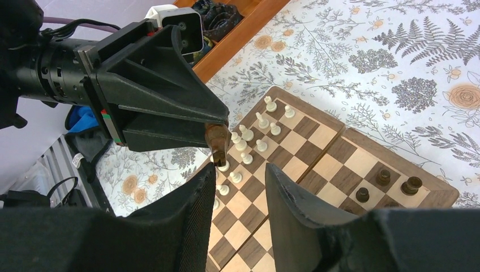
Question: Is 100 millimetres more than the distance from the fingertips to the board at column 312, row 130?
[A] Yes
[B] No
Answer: B

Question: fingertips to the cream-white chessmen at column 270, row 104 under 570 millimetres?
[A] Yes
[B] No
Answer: A

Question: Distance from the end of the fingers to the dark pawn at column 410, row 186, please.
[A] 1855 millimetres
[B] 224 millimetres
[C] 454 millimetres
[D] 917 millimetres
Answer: B

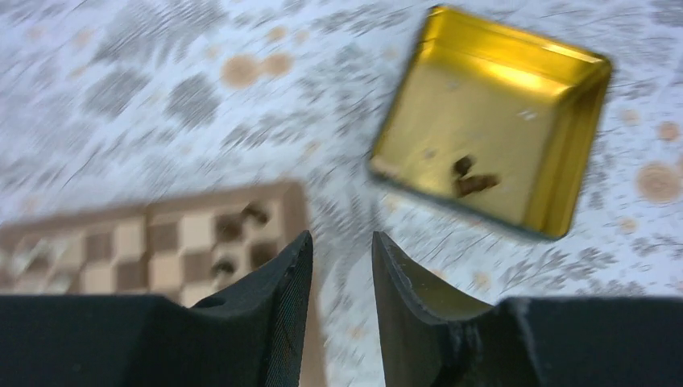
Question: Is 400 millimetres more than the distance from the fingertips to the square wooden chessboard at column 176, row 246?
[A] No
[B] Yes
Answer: B

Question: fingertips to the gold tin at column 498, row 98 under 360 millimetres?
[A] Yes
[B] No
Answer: A

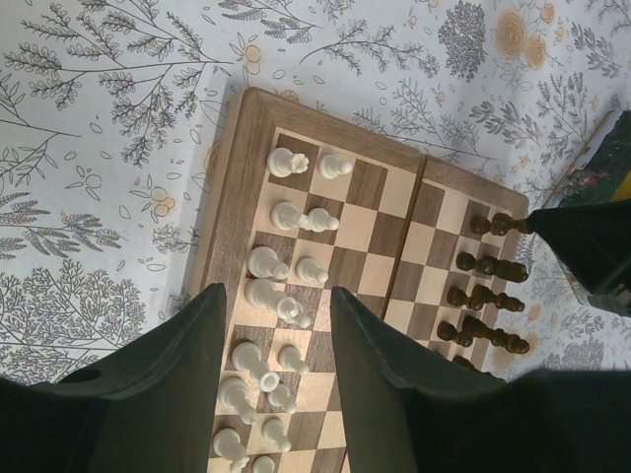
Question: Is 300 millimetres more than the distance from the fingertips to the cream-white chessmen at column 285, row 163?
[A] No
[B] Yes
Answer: B

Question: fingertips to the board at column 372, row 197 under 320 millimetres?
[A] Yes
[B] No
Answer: A

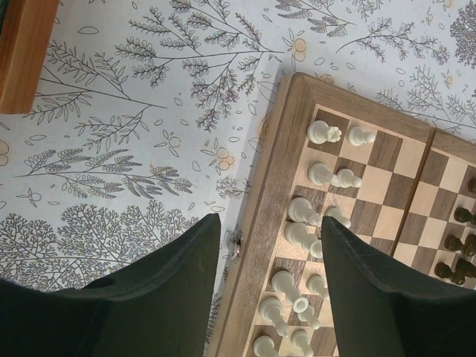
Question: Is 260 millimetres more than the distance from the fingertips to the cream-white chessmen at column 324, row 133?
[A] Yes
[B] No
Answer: A

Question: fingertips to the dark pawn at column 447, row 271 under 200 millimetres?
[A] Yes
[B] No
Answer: B

